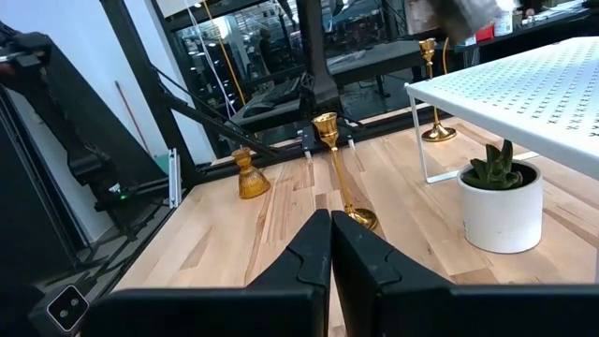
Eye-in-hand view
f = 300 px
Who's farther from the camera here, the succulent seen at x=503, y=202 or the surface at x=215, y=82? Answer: the surface at x=215, y=82
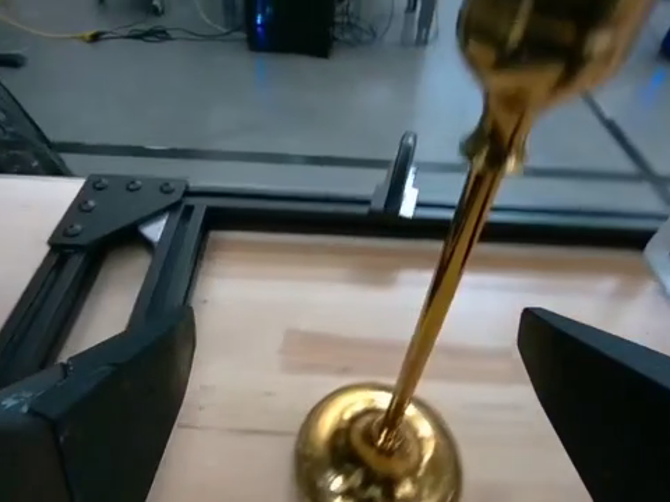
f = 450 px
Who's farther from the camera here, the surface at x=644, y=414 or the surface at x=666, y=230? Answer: the surface at x=666, y=230
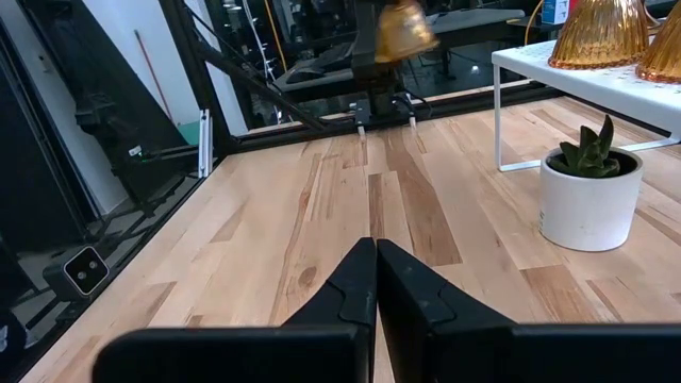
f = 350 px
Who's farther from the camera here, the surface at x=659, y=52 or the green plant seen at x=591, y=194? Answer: the green plant seen at x=591, y=194
